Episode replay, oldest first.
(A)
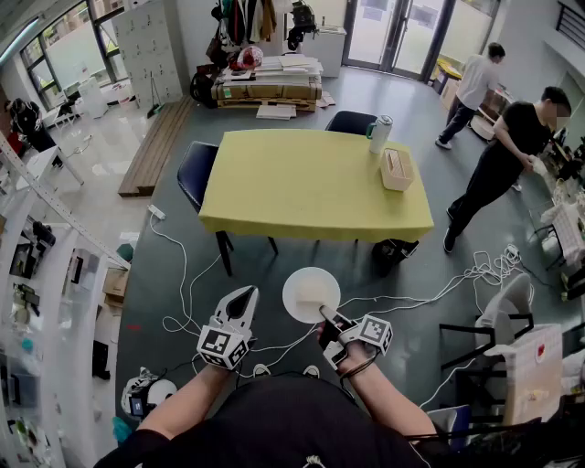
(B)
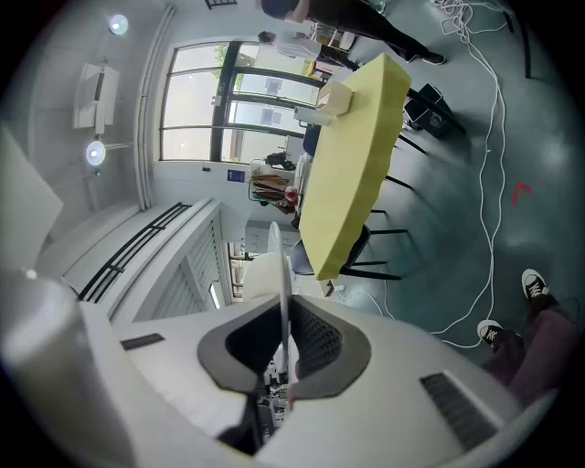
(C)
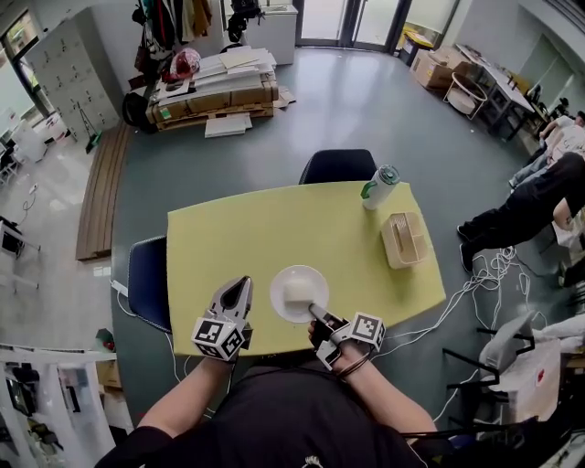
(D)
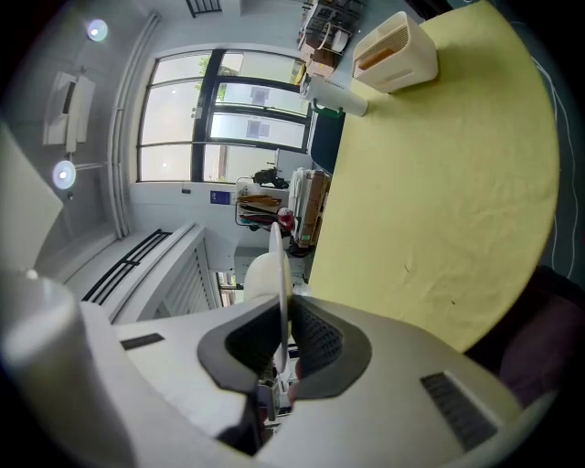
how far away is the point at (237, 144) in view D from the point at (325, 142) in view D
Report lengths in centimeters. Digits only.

294

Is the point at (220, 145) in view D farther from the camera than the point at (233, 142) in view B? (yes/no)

no

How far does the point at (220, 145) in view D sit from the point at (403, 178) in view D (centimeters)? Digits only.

358

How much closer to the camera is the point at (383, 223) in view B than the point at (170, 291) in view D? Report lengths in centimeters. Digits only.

82

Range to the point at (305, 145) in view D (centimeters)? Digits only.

301

